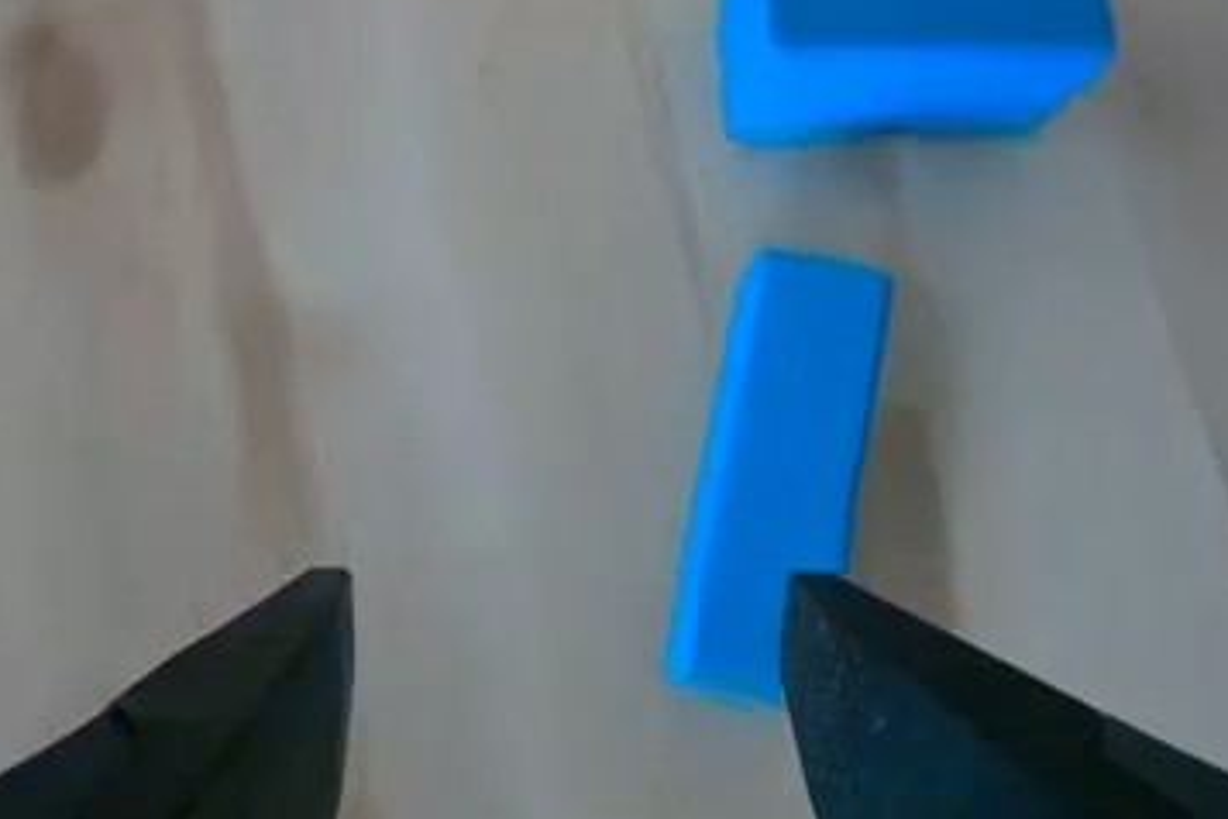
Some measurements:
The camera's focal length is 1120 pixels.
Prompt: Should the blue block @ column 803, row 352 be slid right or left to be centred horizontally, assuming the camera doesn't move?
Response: left

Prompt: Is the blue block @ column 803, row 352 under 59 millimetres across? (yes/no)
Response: yes

